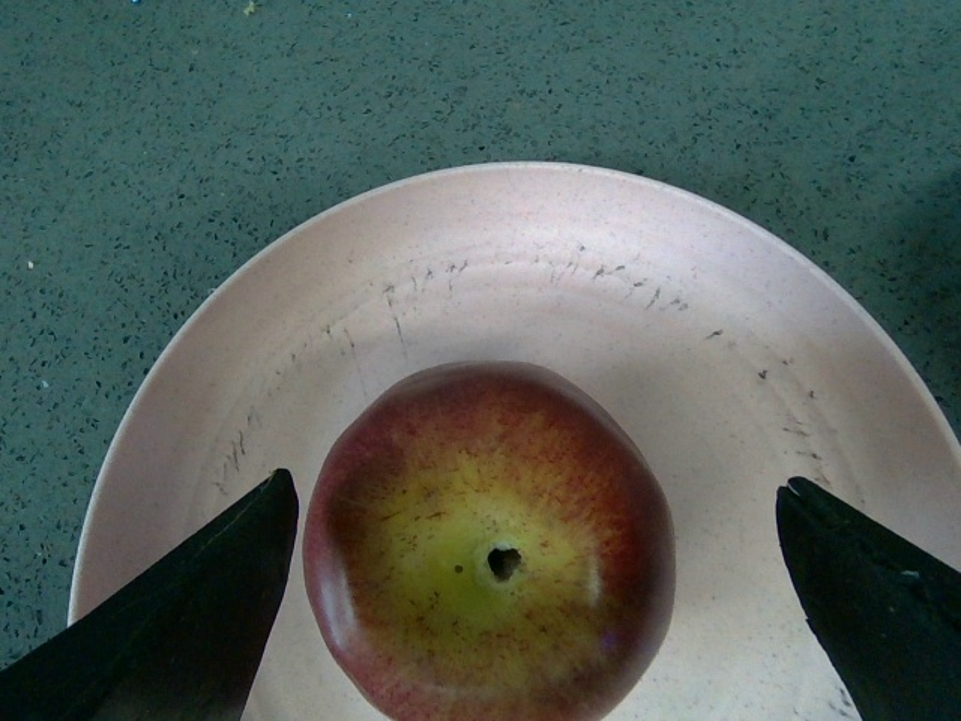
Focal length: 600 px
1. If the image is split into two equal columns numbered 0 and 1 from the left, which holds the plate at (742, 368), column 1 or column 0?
column 1
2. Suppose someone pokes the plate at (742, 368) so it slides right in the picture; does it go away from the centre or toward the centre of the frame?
away from the centre
